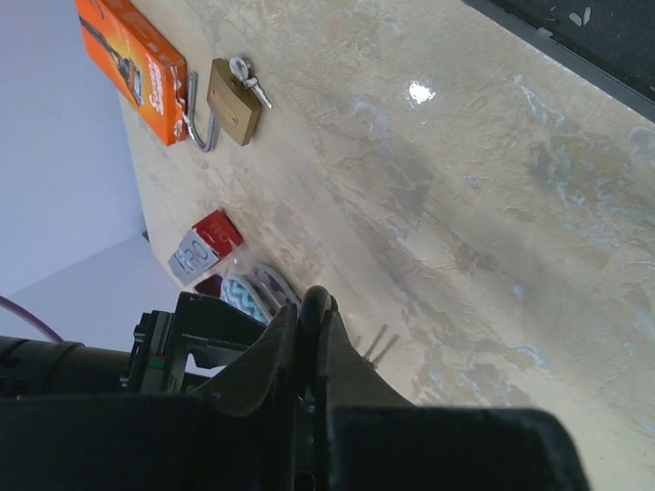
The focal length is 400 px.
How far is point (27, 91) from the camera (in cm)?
50.6
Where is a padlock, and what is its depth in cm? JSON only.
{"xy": [235, 106], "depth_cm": 32.0}
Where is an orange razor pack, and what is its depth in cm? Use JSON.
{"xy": [146, 69], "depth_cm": 38.7}
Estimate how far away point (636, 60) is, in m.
0.15
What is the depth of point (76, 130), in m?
0.59
